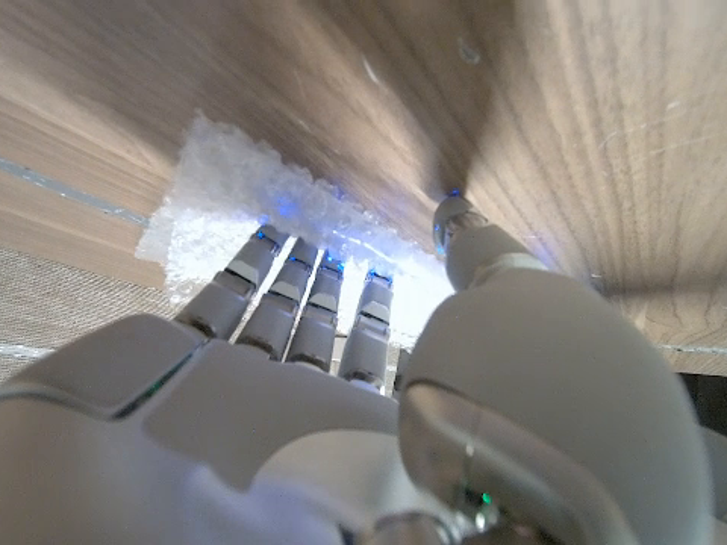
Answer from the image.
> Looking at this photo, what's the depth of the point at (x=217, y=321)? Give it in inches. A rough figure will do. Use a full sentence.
From the viewpoint of this photo, the point at (x=217, y=321) is 4 inches away.
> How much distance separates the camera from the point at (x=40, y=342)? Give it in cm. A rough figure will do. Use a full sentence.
In camera coordinates, the point at (x=40, y=342) has a depth of 35 centimeters.
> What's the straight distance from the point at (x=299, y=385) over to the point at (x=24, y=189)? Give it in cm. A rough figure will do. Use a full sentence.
Taking depth into account, the point at (x=299, y=385) and the point at (x=24, y=189) are 17 centimeters apart.
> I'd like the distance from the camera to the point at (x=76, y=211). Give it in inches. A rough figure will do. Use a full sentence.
The point at (x=76, y=211) is at a depth of 6 inches.
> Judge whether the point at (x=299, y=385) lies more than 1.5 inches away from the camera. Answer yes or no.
Yes
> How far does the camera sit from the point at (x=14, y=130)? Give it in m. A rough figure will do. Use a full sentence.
From the lens, the point at (x=14, y=130) is about 0.11 meters away.
